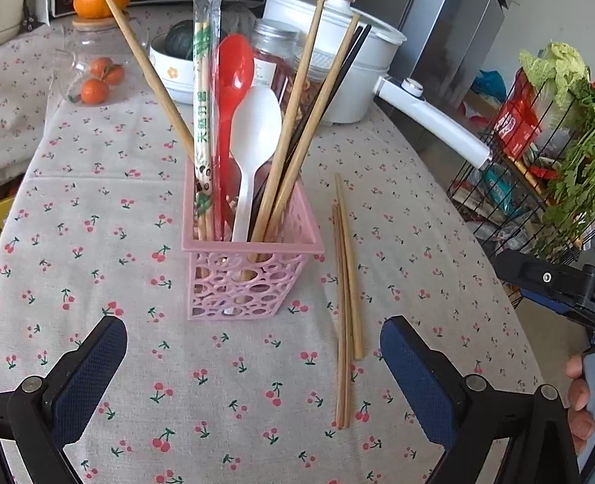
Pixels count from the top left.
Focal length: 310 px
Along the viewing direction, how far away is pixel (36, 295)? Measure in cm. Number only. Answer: 17.5
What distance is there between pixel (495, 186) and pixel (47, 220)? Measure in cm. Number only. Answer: 68.3
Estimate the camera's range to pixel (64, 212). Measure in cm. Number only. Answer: 22.5
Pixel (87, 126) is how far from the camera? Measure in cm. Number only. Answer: 29.9
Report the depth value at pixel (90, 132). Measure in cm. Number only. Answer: 29.5
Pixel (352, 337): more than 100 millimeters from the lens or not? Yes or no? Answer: Yes.
